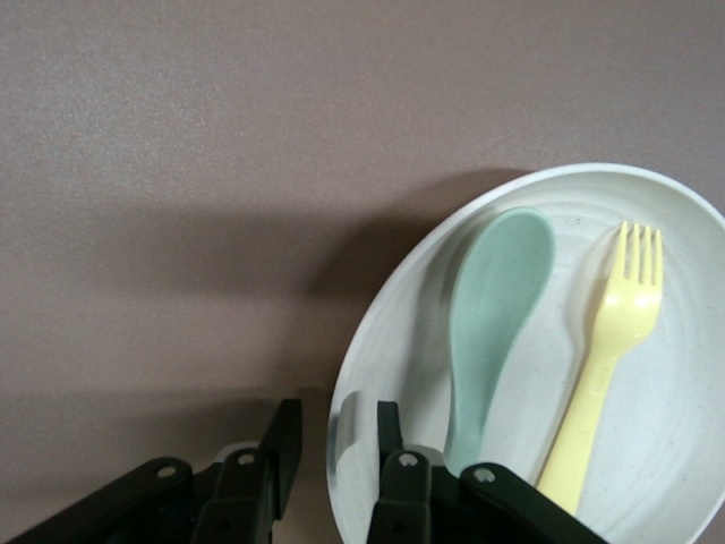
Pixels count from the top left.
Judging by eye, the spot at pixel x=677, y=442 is 21.5 cm from the camera.
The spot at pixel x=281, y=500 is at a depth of 12.8 cm.
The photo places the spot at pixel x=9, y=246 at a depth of 13.3 cm.
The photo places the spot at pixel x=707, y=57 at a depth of 19.1 cm.
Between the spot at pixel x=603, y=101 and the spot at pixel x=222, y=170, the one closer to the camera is the spot at pixel x=222, y=170.
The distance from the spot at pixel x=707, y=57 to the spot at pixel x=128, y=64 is 23.1 cm.
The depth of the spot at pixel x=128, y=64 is 13.3 cm.
